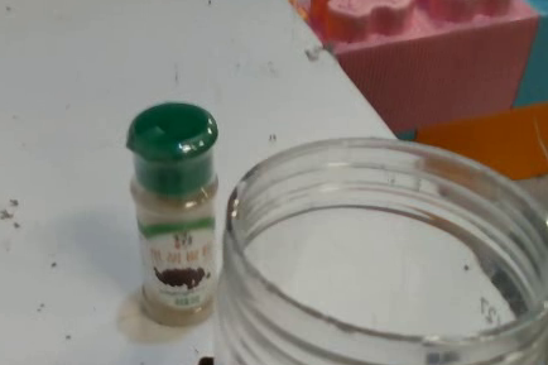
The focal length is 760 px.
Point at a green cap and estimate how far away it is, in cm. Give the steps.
Pixel: (174, 134)
Opposite edges: (167, 195), (175, 103)
Span in the image = √((175 − 167)² + (195 − 103)²) = 92 px
Real span ≈ 3.9 cm
Depth = focal length × real span / span in the image = 760 × 3.9 / 92 = 32.2 cm
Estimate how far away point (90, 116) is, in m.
0.494
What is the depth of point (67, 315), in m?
0.376
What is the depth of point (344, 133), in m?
0.465
